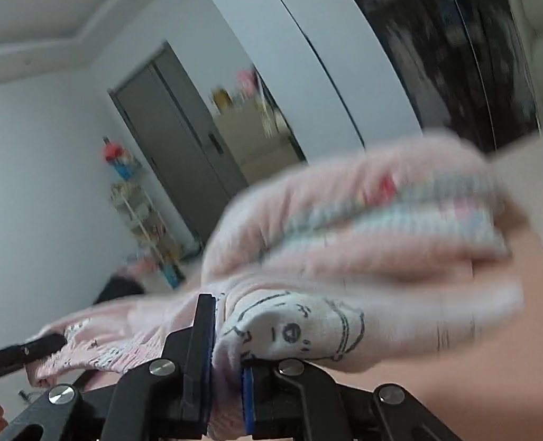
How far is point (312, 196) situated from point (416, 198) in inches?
10.76

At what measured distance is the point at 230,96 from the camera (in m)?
2.274

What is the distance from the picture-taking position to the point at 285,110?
195.4 centimetres

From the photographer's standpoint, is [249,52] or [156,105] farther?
[156,105]

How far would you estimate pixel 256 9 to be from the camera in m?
1.694

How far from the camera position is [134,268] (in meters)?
2.197

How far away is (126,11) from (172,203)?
1825 mm

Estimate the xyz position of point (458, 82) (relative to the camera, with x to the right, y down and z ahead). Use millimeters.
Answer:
(1136, -797, 1604)

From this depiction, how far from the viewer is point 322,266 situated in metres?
0.863

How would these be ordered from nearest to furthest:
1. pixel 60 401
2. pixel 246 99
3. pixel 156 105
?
1. pixel 60 401
2. pixel 246 99
3. pixel 156 105

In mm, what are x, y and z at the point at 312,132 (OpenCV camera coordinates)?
(260, -533, 1961)

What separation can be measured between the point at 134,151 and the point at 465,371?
294.6 cm

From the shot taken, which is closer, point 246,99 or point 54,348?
point 54,348

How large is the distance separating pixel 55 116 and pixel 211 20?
1501 mm

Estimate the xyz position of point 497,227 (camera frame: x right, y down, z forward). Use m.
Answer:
(0.584, 0.020, 0.699)

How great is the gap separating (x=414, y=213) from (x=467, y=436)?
0.515 meters

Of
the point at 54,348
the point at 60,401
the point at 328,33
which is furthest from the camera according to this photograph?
the point at 328,33

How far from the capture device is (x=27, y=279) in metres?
1.690

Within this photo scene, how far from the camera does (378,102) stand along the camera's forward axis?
1768 mm

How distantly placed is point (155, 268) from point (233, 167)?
40.66 inches

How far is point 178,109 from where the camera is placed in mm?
2564

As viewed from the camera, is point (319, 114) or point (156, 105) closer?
point (319, 114)

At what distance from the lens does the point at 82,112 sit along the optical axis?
243.5cm
